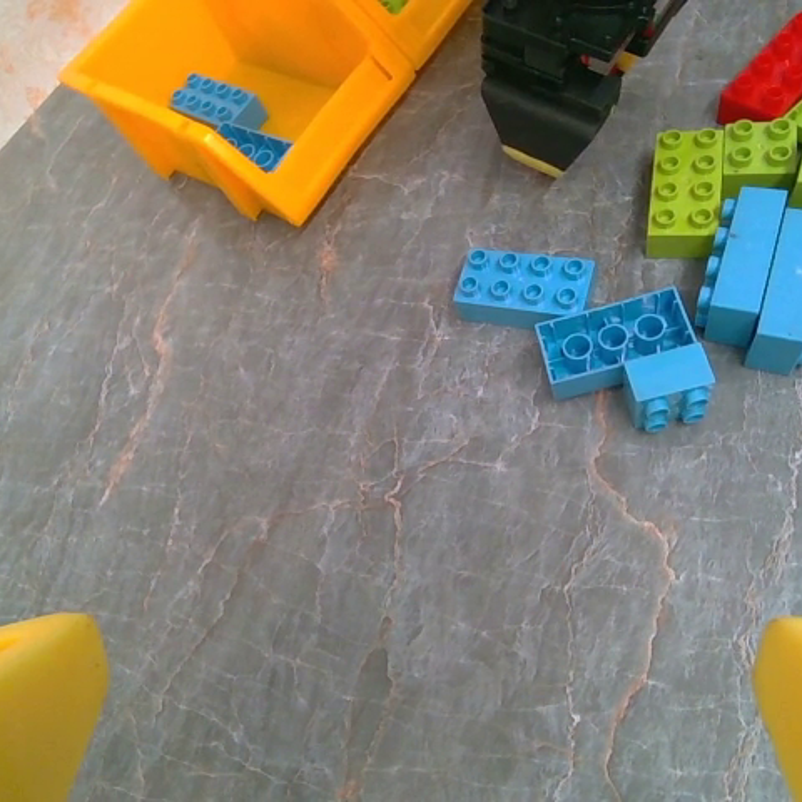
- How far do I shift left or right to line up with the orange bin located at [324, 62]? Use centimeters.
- left by 6.8 centimeters
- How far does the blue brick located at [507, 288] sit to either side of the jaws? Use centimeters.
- right by 3.8 centimeters
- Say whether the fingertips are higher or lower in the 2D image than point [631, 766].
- higher
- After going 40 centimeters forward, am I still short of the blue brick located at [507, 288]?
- no
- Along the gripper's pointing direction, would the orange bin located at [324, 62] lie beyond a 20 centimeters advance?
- yes
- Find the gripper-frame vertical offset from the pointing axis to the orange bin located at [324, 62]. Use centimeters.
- up by 8.6 centimeters
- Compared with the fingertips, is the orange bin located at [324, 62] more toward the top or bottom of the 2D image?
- top
